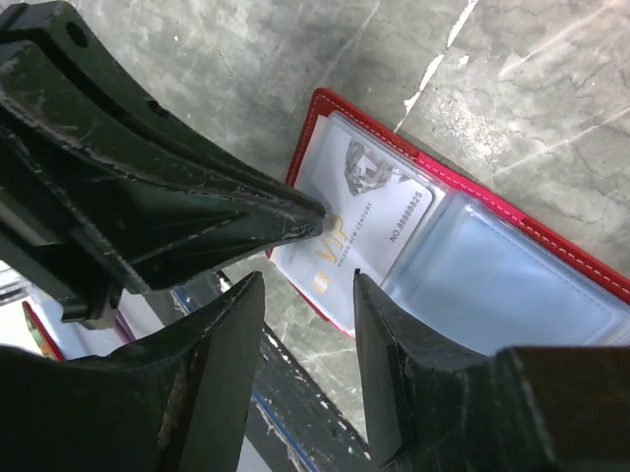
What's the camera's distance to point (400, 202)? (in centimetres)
approx. 15.5 cm
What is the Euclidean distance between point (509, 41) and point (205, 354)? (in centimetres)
approx. 12.8 cm
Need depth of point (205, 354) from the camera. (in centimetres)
approx. 7.8 cm
